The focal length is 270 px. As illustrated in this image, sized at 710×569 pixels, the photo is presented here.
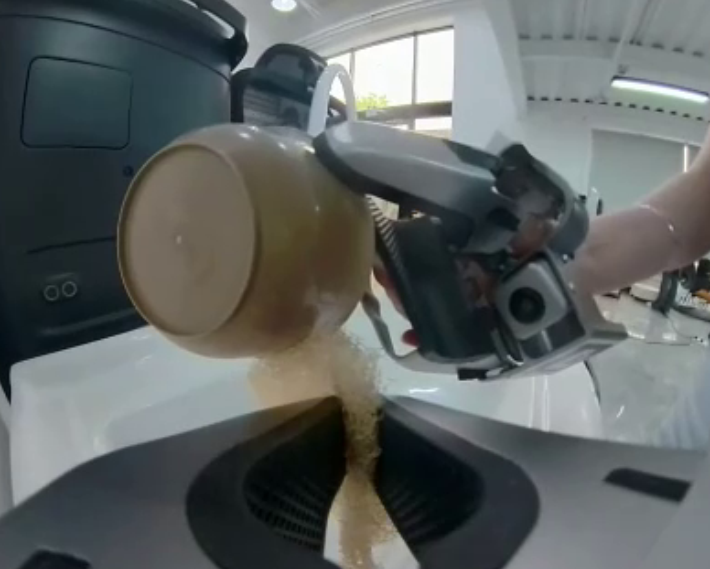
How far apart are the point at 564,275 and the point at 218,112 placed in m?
0.61

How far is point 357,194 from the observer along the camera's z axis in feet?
0.34

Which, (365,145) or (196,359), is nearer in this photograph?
(365,145)

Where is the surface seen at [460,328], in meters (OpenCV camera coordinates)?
(0.053, 0.023, 0.134)

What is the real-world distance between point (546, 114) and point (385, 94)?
2.94 metres

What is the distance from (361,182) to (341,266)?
34 mm

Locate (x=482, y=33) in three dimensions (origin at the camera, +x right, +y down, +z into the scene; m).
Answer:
(1.977, -3.812, 3.036)

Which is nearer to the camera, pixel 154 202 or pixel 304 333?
pixel 154 202

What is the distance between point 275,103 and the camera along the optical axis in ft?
2.22

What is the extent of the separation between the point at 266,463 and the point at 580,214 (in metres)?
0.17

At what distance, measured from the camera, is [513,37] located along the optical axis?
1737 mm

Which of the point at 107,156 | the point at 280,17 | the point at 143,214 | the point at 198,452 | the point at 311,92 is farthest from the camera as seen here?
the point at 280,17

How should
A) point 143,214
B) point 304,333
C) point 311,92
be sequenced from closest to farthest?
1. point 143,214
2. point 304,333
3. point 311,92

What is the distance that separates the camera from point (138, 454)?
0.179ft

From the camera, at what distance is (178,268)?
0.08 m

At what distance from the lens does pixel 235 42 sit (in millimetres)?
408

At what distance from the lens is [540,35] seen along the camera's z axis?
6.177 ft

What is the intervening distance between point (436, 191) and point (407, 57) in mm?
5894

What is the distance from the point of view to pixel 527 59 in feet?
7.04

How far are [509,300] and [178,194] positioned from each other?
0.474 ft

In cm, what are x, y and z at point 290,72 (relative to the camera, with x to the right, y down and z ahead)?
(-19.6, -63.7, 68.2)

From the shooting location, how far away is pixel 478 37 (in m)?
3.08

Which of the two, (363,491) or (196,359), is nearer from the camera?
(363,491)
